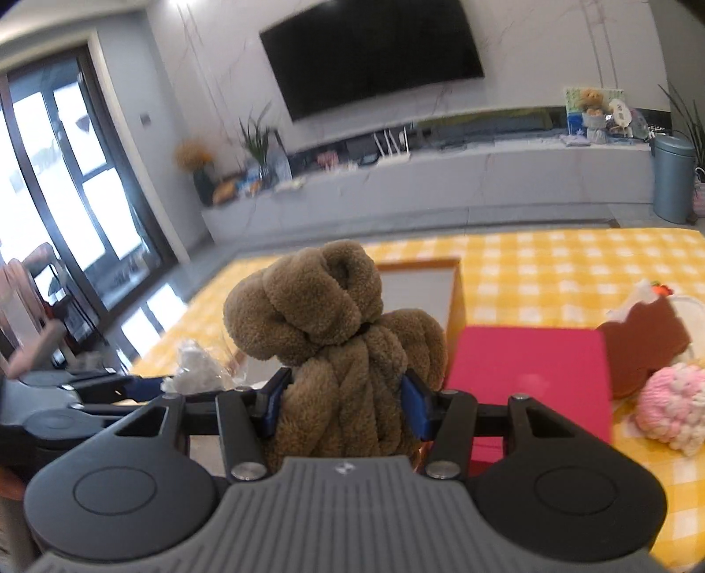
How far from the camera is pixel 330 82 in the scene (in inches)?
63.79

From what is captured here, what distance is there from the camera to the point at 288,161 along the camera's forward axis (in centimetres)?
215.4

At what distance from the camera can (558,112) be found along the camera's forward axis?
4.331 feet

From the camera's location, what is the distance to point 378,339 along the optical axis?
0.392ft

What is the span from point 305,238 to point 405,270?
1698mm

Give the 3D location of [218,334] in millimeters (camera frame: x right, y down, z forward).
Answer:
(-253, 72, 607)

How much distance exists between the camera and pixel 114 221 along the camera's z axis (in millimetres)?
2576

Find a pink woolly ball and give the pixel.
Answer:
(670,405)

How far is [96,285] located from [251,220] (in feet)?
5.642

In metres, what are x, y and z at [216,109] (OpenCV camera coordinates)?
(-1.004, -1.430, 2.072)

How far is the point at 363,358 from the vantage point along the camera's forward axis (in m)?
0.114

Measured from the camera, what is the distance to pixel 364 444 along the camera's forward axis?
107 mm

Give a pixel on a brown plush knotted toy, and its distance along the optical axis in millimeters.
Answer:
[334,318], 110 millimeters

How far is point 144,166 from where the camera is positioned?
2107mm

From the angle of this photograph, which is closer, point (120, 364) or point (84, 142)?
point (120, 364)

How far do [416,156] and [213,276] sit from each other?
1.483m

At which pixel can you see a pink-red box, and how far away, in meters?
[529, 375], 0.198 meters

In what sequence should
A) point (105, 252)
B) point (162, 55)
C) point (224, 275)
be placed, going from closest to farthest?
point (224, 275)
point (162, 55)
point (105, 252)

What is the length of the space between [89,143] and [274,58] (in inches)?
77.78

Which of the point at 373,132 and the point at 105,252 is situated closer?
the point at 373,132
